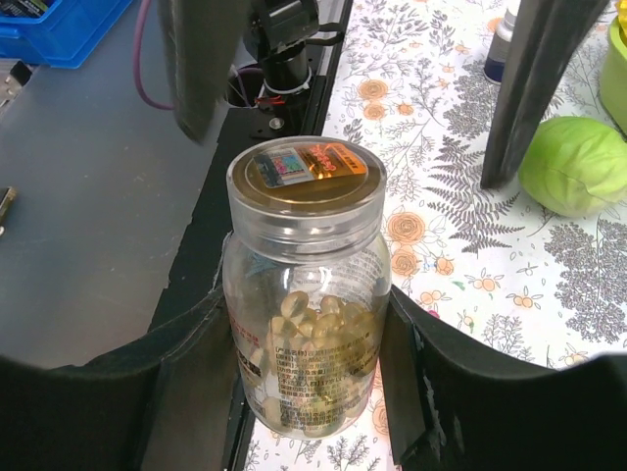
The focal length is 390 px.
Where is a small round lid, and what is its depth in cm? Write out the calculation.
Position in the image: (308, 193)
Edges: (229, 199), (383, 199)
Size in the image = 383 − 229 = 154 px
True size ≈ 3.6 cm
Distance = focal length × true size / size in the image = 390 × 3.6 / 154 = 9.1 cm
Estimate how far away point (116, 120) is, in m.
0.55
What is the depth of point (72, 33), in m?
0.60
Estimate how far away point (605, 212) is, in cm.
38.9
